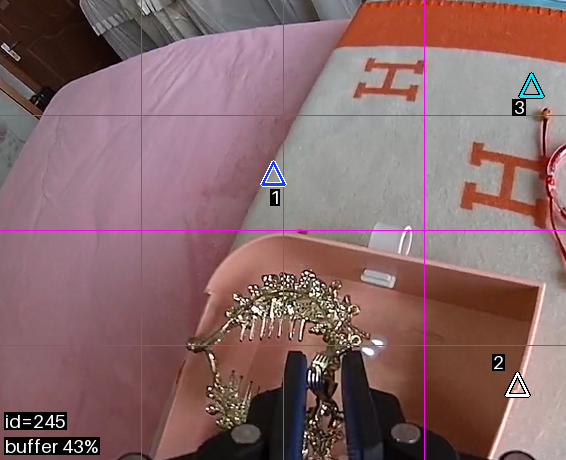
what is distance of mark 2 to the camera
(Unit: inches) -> approx. 3.4 inches
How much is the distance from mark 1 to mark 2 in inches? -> approx. 7.7 inches
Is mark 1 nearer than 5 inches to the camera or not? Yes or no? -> no
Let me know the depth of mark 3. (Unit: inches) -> approx. 7.0 inches
